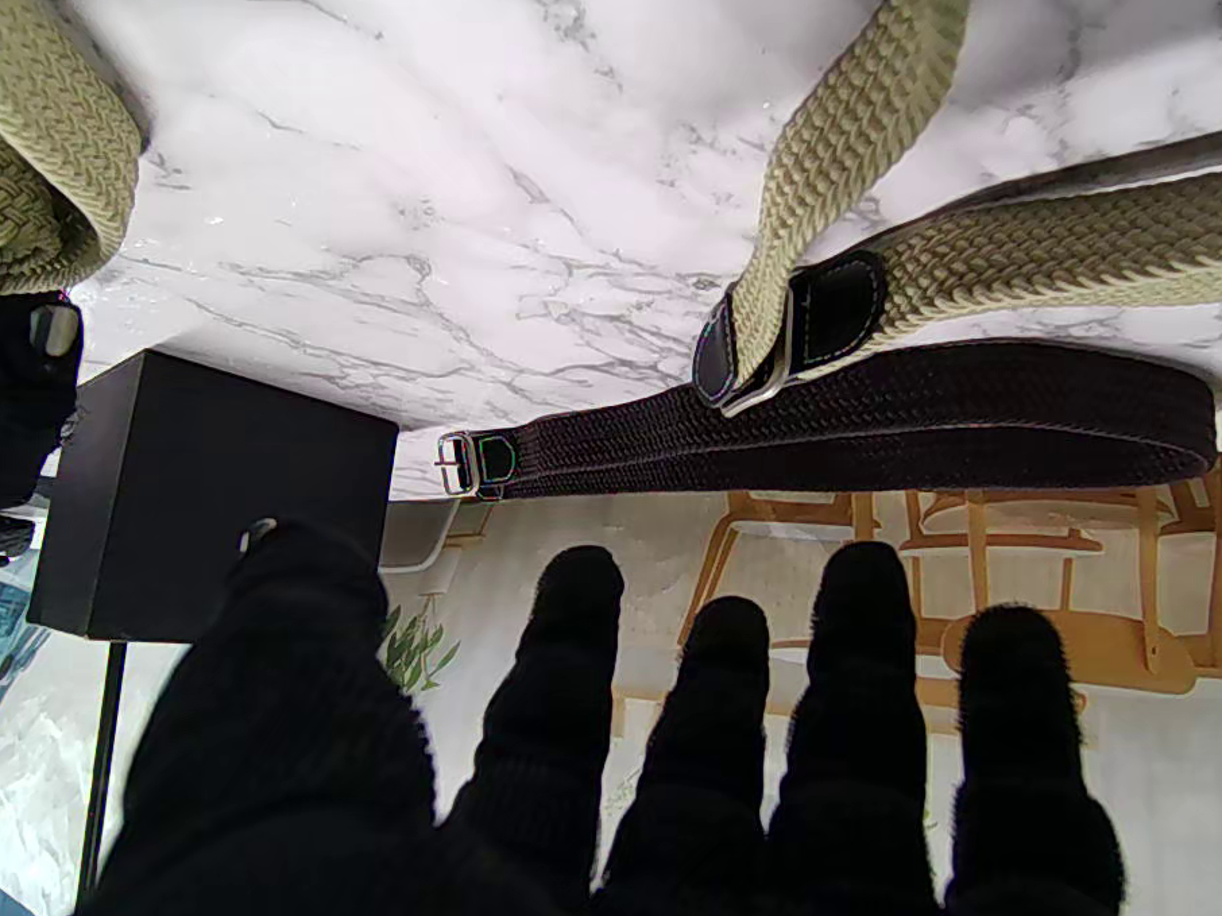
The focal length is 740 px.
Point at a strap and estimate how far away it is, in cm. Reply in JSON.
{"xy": [997, 412], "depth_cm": 27.5}
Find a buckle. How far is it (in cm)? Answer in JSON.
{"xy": [457, 459], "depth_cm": 48.7}
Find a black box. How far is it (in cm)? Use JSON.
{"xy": [207, 452], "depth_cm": 39.3}
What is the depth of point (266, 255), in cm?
26.0
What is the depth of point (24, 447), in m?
0.222
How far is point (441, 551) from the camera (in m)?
0.945
